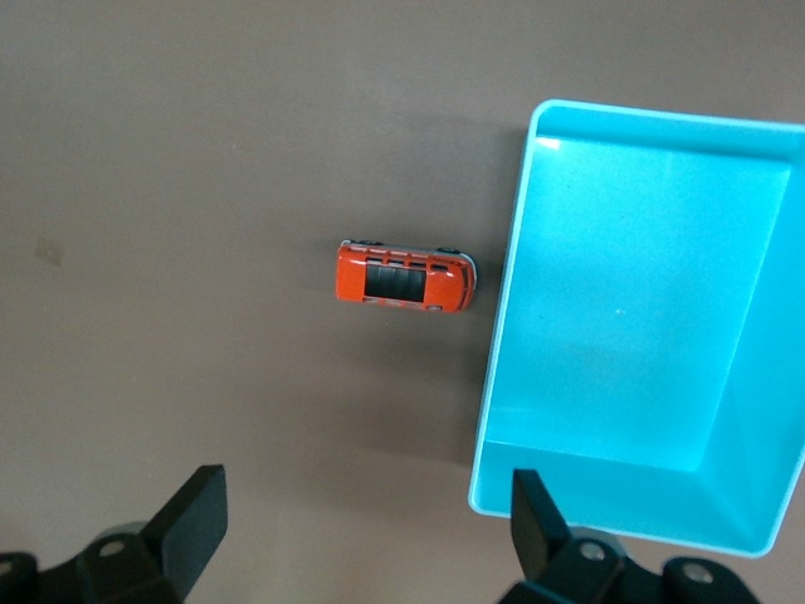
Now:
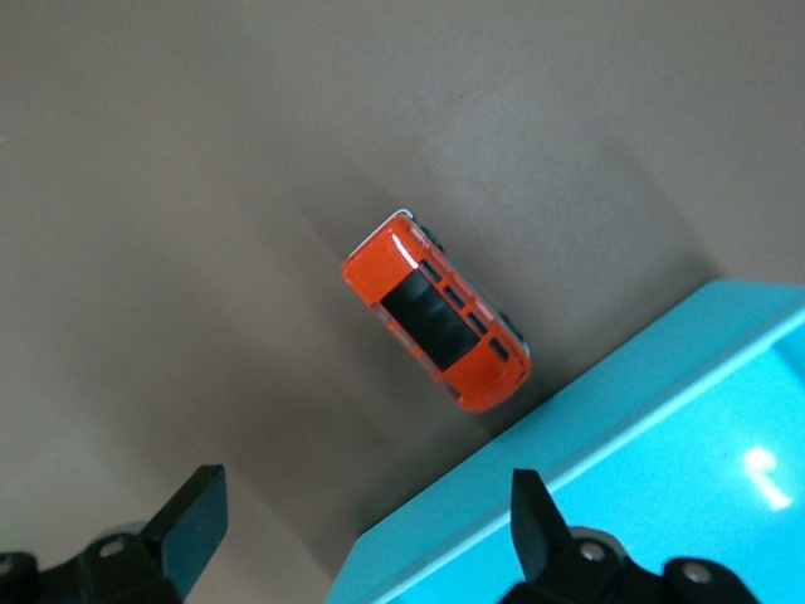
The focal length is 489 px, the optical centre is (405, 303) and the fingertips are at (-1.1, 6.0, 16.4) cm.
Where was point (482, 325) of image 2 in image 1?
[422, 263]
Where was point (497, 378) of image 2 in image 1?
[451, 282]
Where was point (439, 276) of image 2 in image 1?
[380, 258]
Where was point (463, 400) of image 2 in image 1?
[446, 307]
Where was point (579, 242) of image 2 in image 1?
[443, 178]
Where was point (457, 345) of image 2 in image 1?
[415, 283]
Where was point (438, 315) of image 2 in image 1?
[395, 277]
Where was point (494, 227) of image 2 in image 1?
[395, 209]
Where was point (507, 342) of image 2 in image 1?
[443, 261]
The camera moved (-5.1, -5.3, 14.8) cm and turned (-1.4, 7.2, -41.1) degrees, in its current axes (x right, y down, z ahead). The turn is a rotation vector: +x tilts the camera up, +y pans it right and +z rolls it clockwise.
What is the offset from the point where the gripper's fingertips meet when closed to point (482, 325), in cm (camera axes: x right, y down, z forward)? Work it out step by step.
Match in image 1: (422, 263)
Lens distortion: small
Corrected for the turn = (422, 263) rotated by (1.4, -7.2, 41.1) degrees = (392, 252)
Disparity in x = 392 − 482 = -90 px
Pixels from centre = 392 − 405 = -13 px
Depth = (focal length × move right − pixels from centre × move ahead) / disparity = (489 × (-5.1) − (-13) × 14.8) / (-90) = (-2493.9 − (-192.4)) / (-90) = -2301.5 / (-90) = 25.6 cm
Right of the camera = (x − centre x) × depth / focal length = (482 − 405) × 25.6 / 489 = 4.0 cm
Down from the camera = (y − centre y) × depth / focal length = (325 − 303) × 25.6 / 489 = 1.2 cm
From the fingertips = (right, down, depth) − fingertips = (4.0, 1.2, 25.6) − (-1.1, 6.0, 16.4) = (5.1, -4.8, 9.2) cm
Between the fingers? no
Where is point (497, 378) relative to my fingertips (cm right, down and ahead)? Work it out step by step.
Match in image 1: (451, 282)
Lens distortion: small
Corrected for the turn = (451, 282) rotated by (1.4, -7.2, 41.1) degrees = (401, 285)
Disparity in x = 401 − 497 = -96 px
Pixels from centre = 401 − 405 = -4 px
Depth = (focal length × move right − pixels from centre × move ahead) / disparity = (489 × (-5.1) − (-4) × 14.8) / (-96) = (-2493.9 − (-59.2)) / (-96) = -2434.7 / (-96) = 25.4 cm
Right of the camera = (x − centre x) × depth / focal length = (497 − 405) × 25.4 / 489 = 4.8 cm
Down from the camera = (y − centre y) × depth / focal length = (378 − 303) × 25.4 / 489 = 3.9 cm
From the fingertips = (right, down, depth) − fingertips = (4.8, 3.9, 25.4) − (-1.1, 6.0, 16.4) = (5.9, -2.1, 9.0) cm
Between the fingers? no
